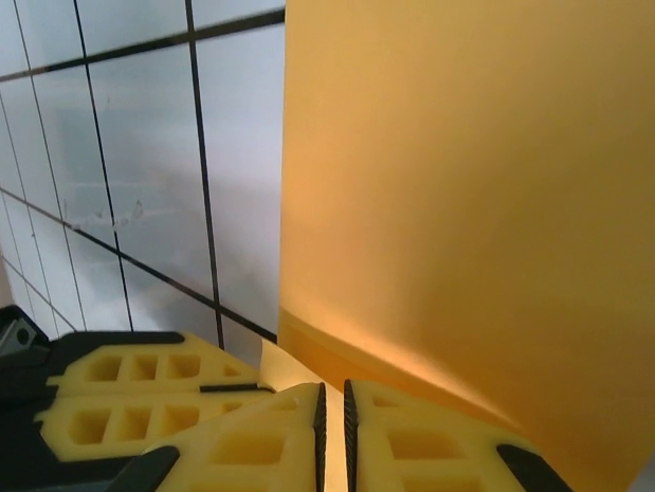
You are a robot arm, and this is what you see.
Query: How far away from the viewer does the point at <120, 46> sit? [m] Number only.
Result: 0.175
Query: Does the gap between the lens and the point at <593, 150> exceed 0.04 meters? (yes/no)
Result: yes
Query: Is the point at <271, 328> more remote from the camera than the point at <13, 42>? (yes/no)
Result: no
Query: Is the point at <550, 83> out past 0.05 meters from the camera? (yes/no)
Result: yes
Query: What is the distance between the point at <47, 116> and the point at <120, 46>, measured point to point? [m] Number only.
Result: 0.131
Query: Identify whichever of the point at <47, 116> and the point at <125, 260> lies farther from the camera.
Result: point at <47, 116>
